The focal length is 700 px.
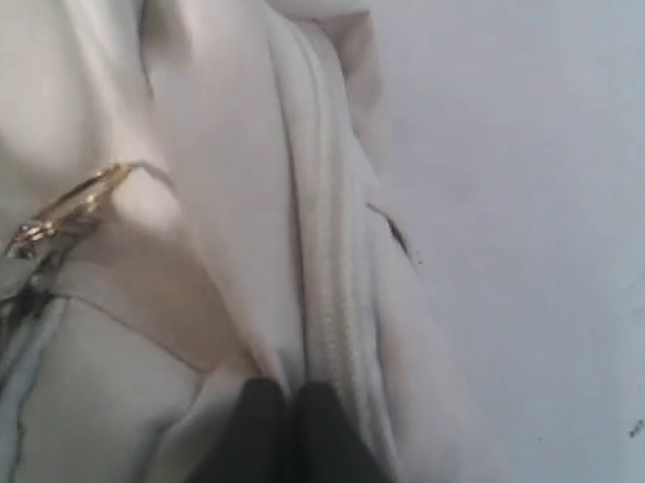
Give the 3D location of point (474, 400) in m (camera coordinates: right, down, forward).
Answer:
(0.053, 0.056, 0.251)

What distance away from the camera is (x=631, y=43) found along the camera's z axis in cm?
25.9

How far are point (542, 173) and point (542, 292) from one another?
4.2 cm

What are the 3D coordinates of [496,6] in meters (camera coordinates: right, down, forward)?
(0.062, -0.084, 0.259)

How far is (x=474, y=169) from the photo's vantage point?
25.6 centimetres

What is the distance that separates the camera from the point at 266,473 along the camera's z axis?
90 millimetres

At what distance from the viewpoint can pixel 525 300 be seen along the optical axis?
0.254 metres

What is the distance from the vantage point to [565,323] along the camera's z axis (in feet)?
0.831

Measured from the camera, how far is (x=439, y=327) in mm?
253

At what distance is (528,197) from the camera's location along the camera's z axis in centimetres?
25.6

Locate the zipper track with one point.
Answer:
(328,225)

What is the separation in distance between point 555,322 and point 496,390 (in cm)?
3.2

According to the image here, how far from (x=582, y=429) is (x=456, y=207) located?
8.9 cm

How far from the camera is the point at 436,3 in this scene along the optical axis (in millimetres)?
259

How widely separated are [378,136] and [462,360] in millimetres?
85
